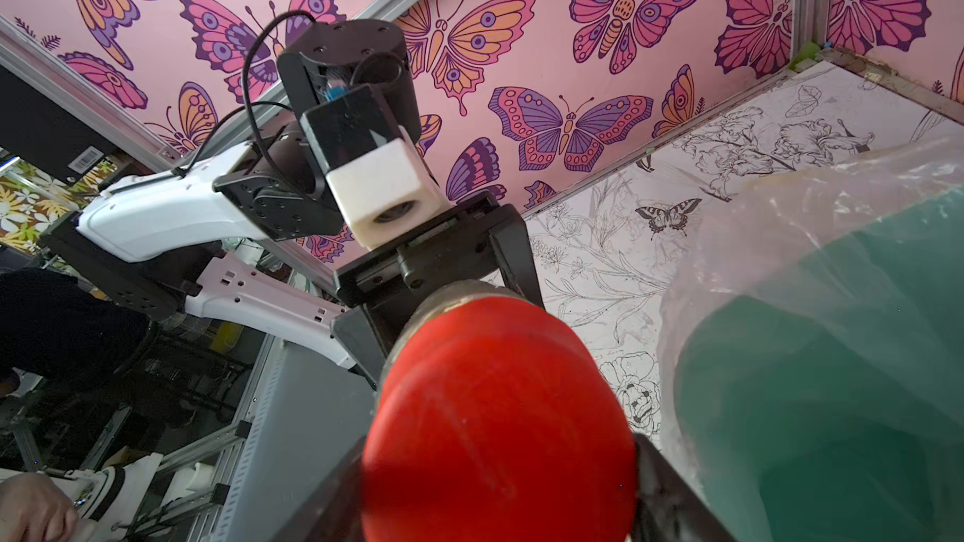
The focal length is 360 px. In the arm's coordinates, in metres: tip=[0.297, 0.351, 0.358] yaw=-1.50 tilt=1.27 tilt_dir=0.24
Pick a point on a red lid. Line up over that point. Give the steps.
Red lid: pixel (496, 437)
Going straight down, the gripper lands at: (502, 457)
Offset right in the picture ≈ 0.010 m
Offset up in the picture ≈ -0.003 m
Picture right, in the arm's axes = (cos(yaw), sin(yaw)) = (cos(-1.50), sin(-1.50)) = (0.071, -0.997)
Picture up, in the arm's axes = (-sin(yaw), cos(yaw)) = (0.997, 0.071)
Move = offset right × picture right + offset up × picture up = 0.010 × (0.071, -0.997) + (-0.003) × (0.997, 0.071) = (-0.002, -0.010) m
Target = tip + move = (0.297, 0.351) + (-0.002, -0.010) = (0.295, 0.341) m
Length of the move = √((-0.002)² + (-0.010)²) = 0.010 m
Lined up before the move (within 0.02 m)? 0.010 < 0.02, so yes
